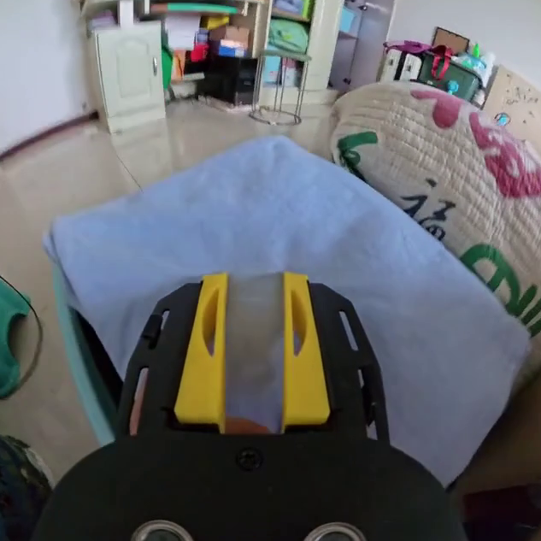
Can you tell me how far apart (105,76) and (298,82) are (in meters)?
2.010

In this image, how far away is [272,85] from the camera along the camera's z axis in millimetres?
2144

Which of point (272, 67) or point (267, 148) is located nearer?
point (267, 148)

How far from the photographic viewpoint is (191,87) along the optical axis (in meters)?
2.164

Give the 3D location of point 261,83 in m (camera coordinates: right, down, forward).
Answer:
(-0.060, -1.959, 2.066)

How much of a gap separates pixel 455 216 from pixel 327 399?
461 mm

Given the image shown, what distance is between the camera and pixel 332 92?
2516 mm

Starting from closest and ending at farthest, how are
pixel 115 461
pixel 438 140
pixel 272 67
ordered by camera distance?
pixel 115 461, pixel 438 140, pixel 272 67

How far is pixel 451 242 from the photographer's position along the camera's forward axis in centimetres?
37.8

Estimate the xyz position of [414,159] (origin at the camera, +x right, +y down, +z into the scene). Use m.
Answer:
(0.286, -0.217, 0.398)

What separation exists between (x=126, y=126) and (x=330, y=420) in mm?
2520

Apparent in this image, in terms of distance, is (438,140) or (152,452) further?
(438,140)

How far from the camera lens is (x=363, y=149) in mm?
460

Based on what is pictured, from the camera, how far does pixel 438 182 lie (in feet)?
1.227

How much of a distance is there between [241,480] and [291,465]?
0.012 metres

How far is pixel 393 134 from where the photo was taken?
413mm

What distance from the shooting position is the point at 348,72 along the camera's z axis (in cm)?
232.8

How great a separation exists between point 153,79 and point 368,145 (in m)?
2.197

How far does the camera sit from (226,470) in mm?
42

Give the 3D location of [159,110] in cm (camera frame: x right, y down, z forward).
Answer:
(-103.1, -152.0, 181.9)

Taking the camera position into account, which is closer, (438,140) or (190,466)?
(190,466)

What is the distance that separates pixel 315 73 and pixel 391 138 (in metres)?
2.655

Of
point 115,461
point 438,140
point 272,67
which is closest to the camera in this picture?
point 115,461
